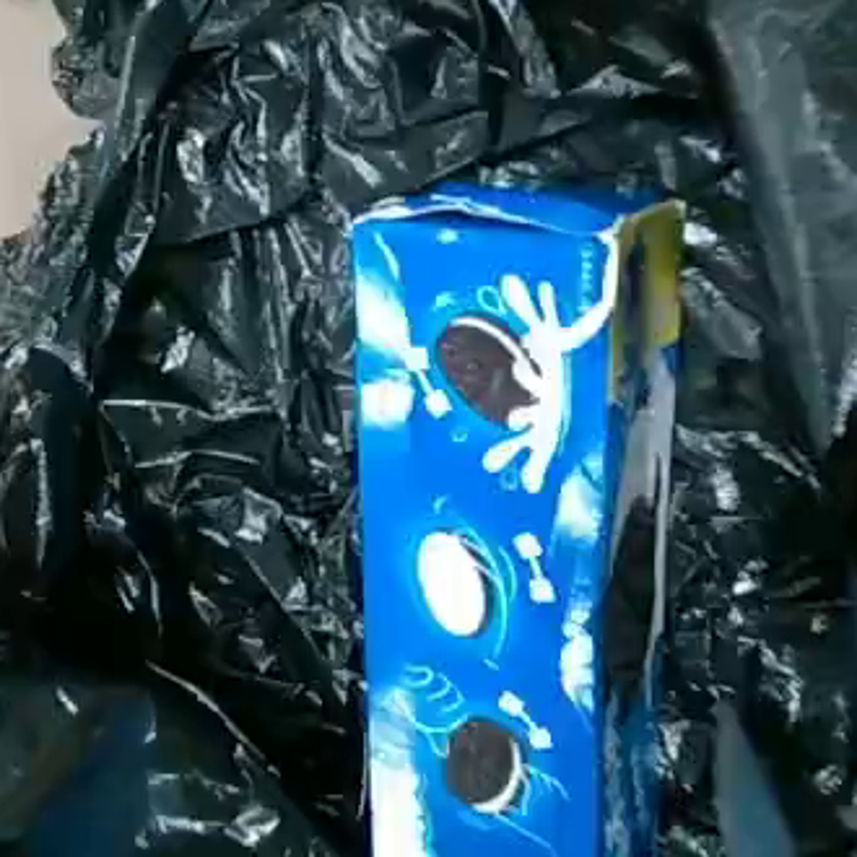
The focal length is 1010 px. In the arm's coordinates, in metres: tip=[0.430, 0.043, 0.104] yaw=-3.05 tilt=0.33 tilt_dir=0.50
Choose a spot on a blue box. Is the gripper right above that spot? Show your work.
Blue box: pixel (515, 310)
Spot straight below the gripper: (528, 579)
Gap right in the image ≈ -0.003 m
Gap up in the image ≈ 0.054 m
Image right, in the arm's axes = (cos(yaw), sin(yaw)) = (cos(-3.05), sin(-3.05)) = (-0.996, -0.091)
Image up, in the arm's axes = (-sin(yaw), cos(yaw)) = (0.091, -0.996)
Move = gap right * image right + gap up * image up = -0.003 * (-0.996, -0.091) + 0.054 * (0.091, -0.996) = (0.008, -0.054) m
Goal = tip + move = (0.430, 0.043) + (0.008, -0.054) = (0.438, -0.011) m
Distance to move = sqrt(0.008^2 + (-0.054)^2) = 0.055 m
Lined up (within 0.02 m)? 0.055 >= 0.02, so no
